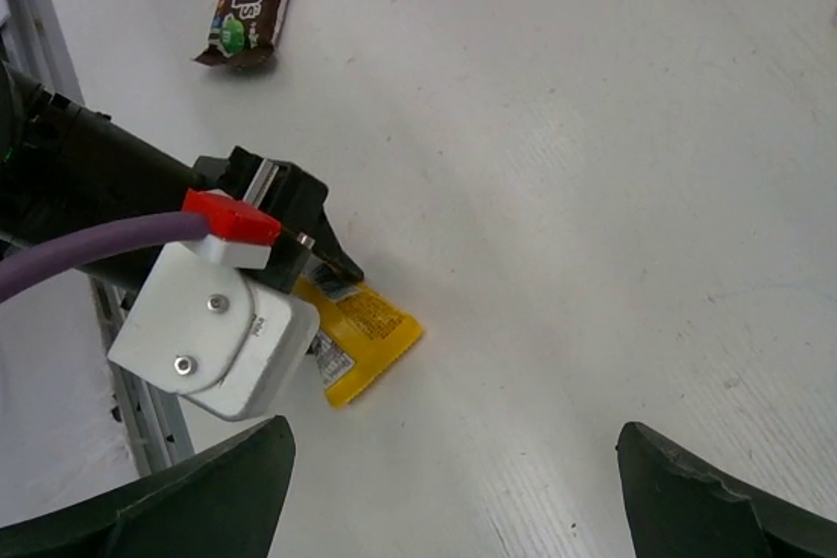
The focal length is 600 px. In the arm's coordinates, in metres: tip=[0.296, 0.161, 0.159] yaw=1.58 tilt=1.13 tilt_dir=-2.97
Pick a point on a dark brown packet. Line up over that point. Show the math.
Dark brown packet: at (246, 28)
Where the gripper would land: (567, 466)
Offset right in the image ≈ -0.199 m
Offset up in the image ≈ 0.285 m
Image right, in the arm's axes = (cos(yaw), sin(yaw)) = (cos(1.58), sin(1.58)) = (-0.009, 1.000)
Image up, in the arm's axes = (-sin(yaw), cos(yaw)) = (-1.000, -0.009)
Move = offset right × image right + offset up × image up = -0.199 × (-0.009, 1.000) + 0.285 × (-1.000, -0.009) = (-0.283, -0.202) m
New position = tip + move = (0.296, 0.161) + (-0.283, -0.202) = (0.013, -0.041) m
Length of the move = √((-0.283)² + (-0.202)²) = 0.348 m
Lined up to begin with (within 0.02 m)? 0.348 ≥ 0.02, so no
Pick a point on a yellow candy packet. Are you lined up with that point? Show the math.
Yellow candy packet: at (369, 335)
Where the gripper would land: (567, 466)
Offset right in the image ≈ -0.100 m
Offset up in the image ≈ 0.068 m
Image right, in the arm's axes = (cos(yaw), sin(yaw)) = (cos(1.58), sin(1.58)) = (-0.009, 1.000)
Image up, in the arm's axes = (-sin(yaw), cos(yaw)) = (-1.000, -0.009)
Move = offset right × image right + offset up × image up = -0.100 × (-0.009, 1.000) + 0.068 × (-1.000, -0.009) = (-0.067, -0.101) m
New position = tip + move = (0.296, 0.161) + (-0.067, -0.101) = (0.229, 0.060) m
Length of the move = √((-0.067)² + (-0.101)²) = 0.121 m
Lined up (within 0.02 m)? 0.121 ≥ 0.02, so no
